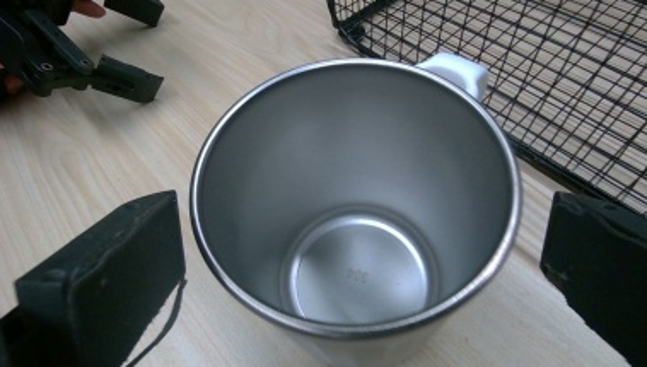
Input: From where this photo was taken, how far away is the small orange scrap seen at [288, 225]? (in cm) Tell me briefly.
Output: I don't see the small orange scrap anywhere in the frame.
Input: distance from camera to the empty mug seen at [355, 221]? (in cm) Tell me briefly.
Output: Roughly 18.2 cm from the viewpoint.
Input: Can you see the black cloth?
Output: No.
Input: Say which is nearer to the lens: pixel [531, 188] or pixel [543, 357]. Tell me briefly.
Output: Looks like pixel [543, 357].
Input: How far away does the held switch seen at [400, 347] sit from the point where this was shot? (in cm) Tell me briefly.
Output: I don't see any held switch in this image.
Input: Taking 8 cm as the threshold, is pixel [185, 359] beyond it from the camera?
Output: Yes.
